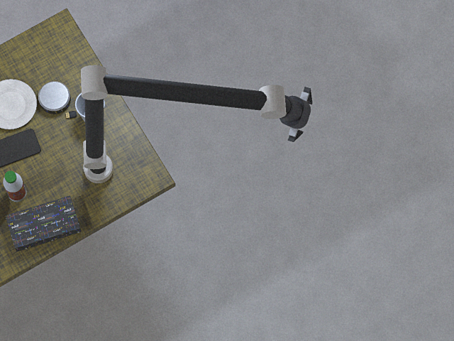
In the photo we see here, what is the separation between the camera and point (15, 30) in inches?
219.29

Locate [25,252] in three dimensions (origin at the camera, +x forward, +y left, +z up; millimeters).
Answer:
(4455, 524, -213)

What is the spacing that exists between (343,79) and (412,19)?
30.8 cm

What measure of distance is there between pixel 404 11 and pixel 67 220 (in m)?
1.650

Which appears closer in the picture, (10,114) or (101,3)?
(10,114)

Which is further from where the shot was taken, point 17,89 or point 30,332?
point 30,332

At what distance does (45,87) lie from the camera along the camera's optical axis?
179.24 inches

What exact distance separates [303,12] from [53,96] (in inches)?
51.19

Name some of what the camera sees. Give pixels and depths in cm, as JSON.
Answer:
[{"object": "bottle", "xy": [14, 186], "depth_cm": 438.4}, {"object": "can", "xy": [54, 97], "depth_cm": 454.4}]

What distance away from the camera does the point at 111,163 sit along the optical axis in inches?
176.77

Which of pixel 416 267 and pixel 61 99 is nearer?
pixel 61 99

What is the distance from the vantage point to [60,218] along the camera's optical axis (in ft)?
14.578

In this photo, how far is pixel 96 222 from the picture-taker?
4478 millimetres

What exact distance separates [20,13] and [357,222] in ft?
4.247

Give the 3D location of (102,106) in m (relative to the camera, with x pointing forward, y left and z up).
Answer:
(4.008, 0.292, 0.150)

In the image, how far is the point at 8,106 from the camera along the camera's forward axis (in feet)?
14.993

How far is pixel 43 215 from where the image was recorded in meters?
4.446

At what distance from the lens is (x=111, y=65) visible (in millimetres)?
5533
